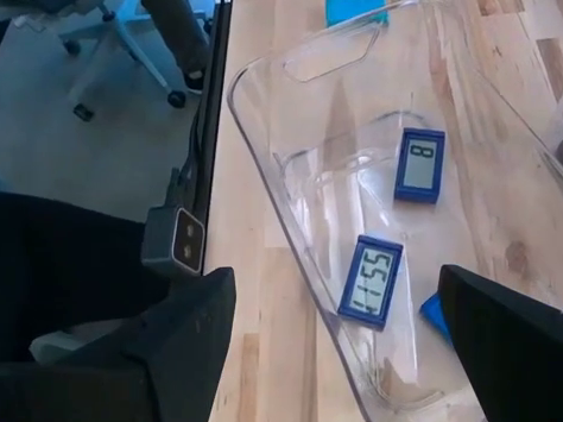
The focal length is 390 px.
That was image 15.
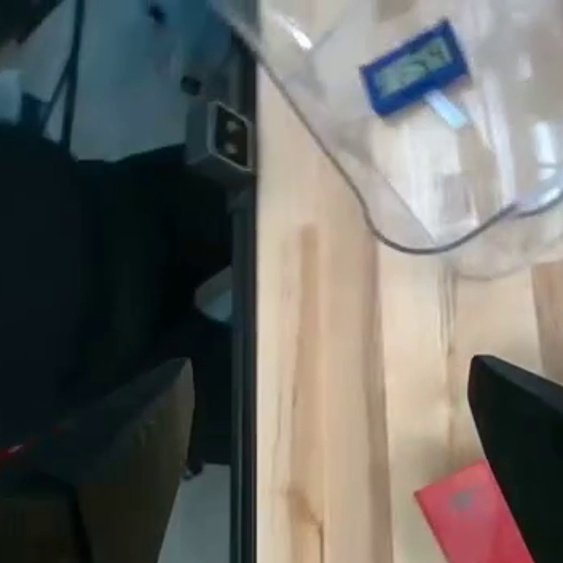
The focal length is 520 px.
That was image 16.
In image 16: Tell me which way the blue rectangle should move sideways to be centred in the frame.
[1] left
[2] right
1

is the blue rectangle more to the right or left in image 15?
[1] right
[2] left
1

